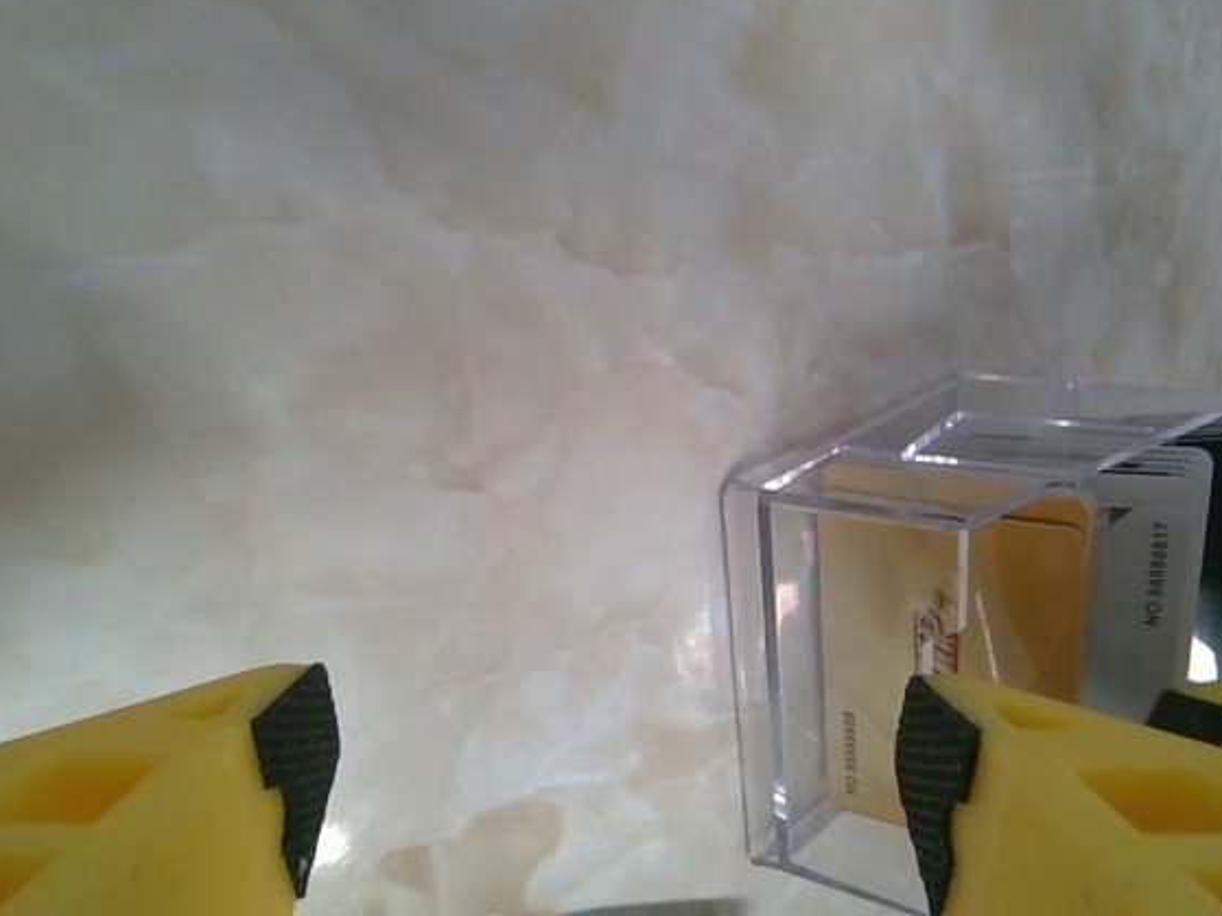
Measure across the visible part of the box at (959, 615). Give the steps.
Real span ≈ 9.2 cm
Edges: (724, 530), (1115, 672)
Span in pixels = √((1115 - 724)² + (672 - 530)²) = 416 px
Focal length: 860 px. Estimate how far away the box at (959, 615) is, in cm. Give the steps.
Distance from the camera = focal length × real span / span in pixels = 860 × 9.2 / 416 = 19.0 cm
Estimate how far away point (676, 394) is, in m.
0.171
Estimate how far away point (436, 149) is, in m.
0.131
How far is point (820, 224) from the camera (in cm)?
19.0
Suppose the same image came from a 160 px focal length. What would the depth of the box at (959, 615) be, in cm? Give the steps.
Distance from the camera = focal length × real span / span in pixels = 160 × 9.2 / 416 = 3.5 cm
